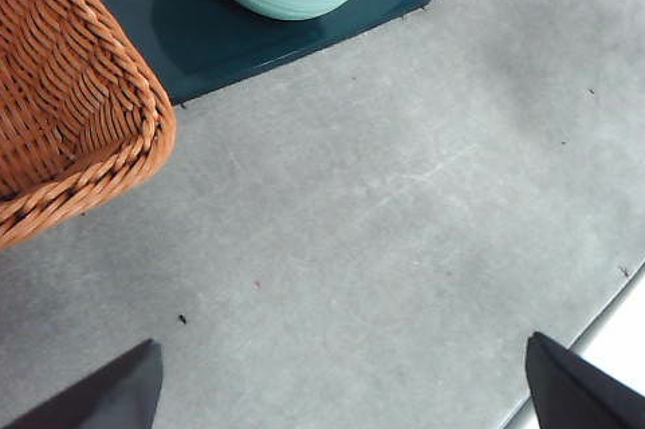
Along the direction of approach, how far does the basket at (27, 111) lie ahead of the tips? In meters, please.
0.191 m
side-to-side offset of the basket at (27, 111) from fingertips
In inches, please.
left 6.2 in
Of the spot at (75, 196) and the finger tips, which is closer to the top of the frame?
the spot at (75, 196)
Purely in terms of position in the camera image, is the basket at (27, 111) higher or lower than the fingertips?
higher
